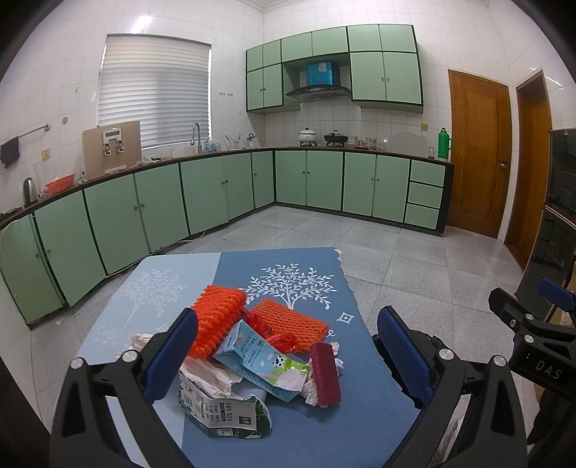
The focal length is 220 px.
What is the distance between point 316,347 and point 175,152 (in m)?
1.987

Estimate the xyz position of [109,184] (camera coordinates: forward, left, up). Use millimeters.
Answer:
(1150, 1280, 429)

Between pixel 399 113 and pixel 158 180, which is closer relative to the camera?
pixel 158 180

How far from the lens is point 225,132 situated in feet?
8.258

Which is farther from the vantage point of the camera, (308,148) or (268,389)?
(308,148)

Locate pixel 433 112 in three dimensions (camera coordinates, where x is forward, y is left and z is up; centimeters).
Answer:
(182.1, -170.9, 156.1)

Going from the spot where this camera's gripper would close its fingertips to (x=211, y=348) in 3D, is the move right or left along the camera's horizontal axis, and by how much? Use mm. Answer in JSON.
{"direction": "left", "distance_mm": 85}

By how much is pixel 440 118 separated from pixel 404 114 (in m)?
0.458

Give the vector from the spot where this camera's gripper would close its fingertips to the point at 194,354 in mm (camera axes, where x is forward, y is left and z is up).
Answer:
(68, 99, -82)

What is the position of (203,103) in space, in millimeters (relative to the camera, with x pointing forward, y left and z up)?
(2121, 1013, 1697)

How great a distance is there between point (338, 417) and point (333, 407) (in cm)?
1.7

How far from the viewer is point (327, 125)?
2.610 meters

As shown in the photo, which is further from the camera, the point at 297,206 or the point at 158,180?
the point at 297,206

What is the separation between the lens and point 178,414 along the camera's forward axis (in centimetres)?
20.2

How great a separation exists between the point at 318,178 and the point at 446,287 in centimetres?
181.2

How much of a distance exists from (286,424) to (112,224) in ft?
5.573

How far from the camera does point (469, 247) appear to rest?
1678mm

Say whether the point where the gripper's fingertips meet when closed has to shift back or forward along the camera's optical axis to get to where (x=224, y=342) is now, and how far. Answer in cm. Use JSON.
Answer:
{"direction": "forward", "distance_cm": 9.7}

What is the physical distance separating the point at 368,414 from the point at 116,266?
1814mm

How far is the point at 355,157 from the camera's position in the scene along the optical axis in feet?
6.988

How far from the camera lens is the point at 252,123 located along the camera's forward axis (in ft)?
9.369

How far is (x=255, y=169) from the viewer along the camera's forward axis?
96.31 inches

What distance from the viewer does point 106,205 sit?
3.838 feet

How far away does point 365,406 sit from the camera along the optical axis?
0.220m

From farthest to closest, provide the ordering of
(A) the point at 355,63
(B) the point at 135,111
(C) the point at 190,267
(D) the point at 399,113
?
(D) the point at 399,113
(A) the point at 355,63
(B) the point at 135,111
(C) the point at 190,267

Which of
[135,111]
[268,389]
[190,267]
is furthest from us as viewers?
[135,111]

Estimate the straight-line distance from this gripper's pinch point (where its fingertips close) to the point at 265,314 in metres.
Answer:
0.253
